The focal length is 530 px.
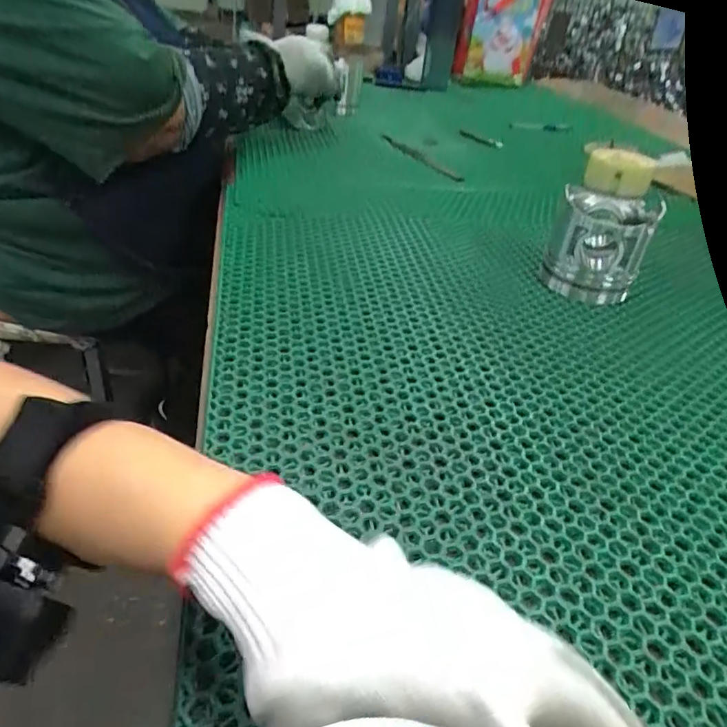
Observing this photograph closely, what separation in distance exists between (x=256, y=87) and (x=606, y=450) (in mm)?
654

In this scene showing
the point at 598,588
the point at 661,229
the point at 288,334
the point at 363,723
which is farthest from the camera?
the point at 661,229

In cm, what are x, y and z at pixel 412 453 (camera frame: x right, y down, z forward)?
(3.2, 5.8, 34.5)

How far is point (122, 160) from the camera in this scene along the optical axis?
699 mm

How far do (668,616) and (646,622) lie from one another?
0.045ft

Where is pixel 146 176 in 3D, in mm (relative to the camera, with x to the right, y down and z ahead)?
(-302, -261, 744)

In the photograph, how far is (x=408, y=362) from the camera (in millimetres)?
421

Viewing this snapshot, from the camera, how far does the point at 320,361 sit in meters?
0.415

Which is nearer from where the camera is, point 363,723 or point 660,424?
point 363,723

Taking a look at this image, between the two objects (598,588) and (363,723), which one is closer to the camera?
(363,723)

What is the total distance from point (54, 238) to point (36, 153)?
0.390 feet

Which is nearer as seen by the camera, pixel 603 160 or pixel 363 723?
pixel 363 723

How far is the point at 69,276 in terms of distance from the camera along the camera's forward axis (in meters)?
0.830

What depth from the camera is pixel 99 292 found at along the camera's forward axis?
0.856 m

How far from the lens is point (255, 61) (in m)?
0.733

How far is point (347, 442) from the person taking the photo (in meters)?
0.349

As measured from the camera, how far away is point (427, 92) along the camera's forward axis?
1481 mm

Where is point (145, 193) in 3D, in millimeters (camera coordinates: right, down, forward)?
(-306, -240, 749)

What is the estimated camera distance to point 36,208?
738 millimetres

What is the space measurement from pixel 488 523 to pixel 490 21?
60.12 inches

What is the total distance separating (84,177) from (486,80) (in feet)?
4.050

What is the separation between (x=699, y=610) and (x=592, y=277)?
13.25 inches

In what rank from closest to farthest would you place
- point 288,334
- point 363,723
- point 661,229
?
point 363,723 → point 288,334 → point 661,229
